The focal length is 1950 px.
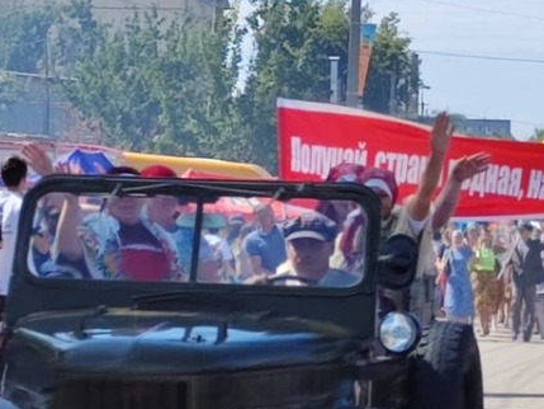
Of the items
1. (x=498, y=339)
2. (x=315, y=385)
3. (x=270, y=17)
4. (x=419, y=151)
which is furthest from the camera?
(x=270, y=17)

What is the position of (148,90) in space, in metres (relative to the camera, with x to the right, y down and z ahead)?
(-3.66, -3.37, 57.93)

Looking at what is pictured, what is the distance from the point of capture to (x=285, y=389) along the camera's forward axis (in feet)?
24.5

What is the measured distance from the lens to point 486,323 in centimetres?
3280

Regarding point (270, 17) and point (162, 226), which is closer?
point (162, 226)

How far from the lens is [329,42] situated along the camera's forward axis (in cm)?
5357

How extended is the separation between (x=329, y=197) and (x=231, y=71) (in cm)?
4641

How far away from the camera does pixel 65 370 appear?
7.27 m

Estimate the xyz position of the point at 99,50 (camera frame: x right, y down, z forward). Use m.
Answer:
(-5.44, -4.86, 61.45)

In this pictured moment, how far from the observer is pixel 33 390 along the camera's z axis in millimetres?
7478

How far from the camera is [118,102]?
59.0 meters

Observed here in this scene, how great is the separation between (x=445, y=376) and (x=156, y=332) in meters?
1.41

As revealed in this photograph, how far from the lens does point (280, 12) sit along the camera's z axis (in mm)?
53333

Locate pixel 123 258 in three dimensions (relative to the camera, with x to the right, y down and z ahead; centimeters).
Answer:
(-64, 23, 833)

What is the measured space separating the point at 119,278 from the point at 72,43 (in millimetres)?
70048

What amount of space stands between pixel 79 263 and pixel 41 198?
1.32ft

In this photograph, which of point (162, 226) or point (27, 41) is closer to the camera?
point (162, 226)

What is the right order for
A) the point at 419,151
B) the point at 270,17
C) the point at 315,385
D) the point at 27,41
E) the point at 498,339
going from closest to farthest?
1. the point at 315,385
2. the point at 419,151
3. the point at 498,339
4. the point at 270,17
5. the point at 27,41

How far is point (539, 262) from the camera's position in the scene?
1206 inches

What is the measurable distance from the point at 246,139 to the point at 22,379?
1851 inches

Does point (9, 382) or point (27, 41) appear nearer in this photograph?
point (9, 382)

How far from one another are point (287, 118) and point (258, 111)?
111 feet

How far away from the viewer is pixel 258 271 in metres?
8.27
